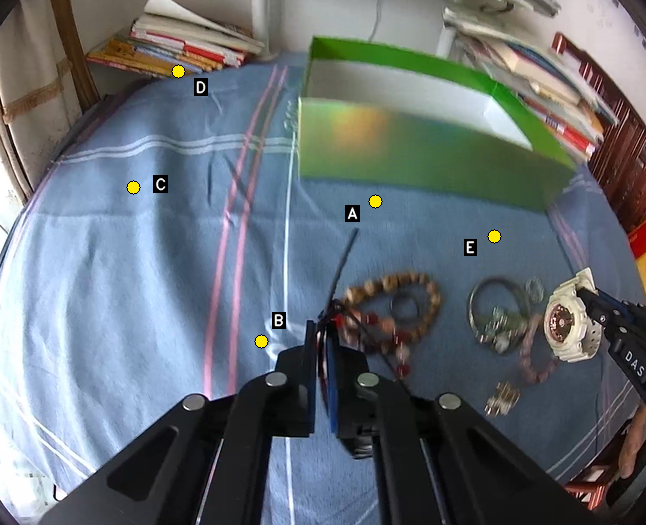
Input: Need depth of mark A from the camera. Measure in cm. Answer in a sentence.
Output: From the lens, mark A is about 20.2 cm away.
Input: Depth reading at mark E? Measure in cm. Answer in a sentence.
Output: The estimated depth of mark E from the camera is 19.7 cm.
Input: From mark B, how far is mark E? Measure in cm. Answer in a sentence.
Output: The distance of mark B from mark E is about 20.5 cm.
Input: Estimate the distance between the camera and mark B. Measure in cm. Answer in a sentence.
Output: The distance between the camera and mark B comes out to 14.5 cm.
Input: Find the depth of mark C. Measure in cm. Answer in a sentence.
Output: Looking through the camera, mark C is about 19.7 cm away.
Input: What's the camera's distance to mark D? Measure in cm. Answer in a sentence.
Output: From the lens, mark D is about 29.8 cm away.
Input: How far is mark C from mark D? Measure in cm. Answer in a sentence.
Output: Mark C and mark D sit about 26.7 cm from each other.
